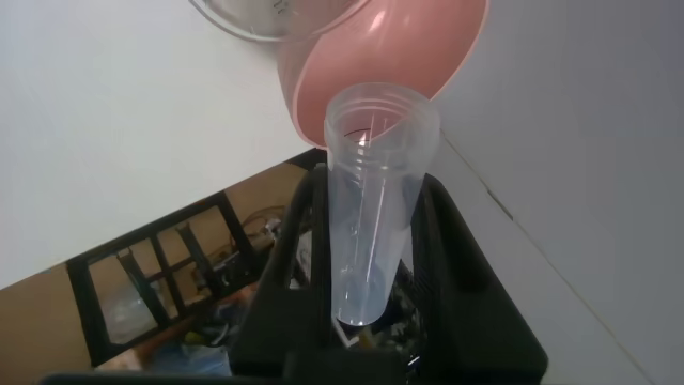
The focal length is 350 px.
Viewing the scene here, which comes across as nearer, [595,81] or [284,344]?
[284,344]

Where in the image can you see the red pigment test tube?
[376,203]

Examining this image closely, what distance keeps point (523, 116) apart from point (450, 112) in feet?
0.327

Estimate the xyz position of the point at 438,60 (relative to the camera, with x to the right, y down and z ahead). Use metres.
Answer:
(0.079, -0.108, 0.275)

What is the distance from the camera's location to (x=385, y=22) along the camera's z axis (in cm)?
26.9

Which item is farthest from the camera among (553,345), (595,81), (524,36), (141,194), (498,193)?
(553,345)

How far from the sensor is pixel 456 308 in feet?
0.246

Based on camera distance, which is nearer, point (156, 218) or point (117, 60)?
point (117, 60)

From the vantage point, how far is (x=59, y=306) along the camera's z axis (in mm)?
1512

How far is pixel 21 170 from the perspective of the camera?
22.5 cm

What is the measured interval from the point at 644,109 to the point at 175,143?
0.344 meters

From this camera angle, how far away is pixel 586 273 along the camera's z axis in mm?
341

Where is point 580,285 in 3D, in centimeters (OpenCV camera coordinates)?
(24.8, 9.1, 35.3)

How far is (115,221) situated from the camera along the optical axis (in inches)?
12.62

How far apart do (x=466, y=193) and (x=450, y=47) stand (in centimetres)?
22.8

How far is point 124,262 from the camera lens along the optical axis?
0.802 meters

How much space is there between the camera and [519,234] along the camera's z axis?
40.0 centimetres

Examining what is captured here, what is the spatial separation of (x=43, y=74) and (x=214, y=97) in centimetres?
10.1
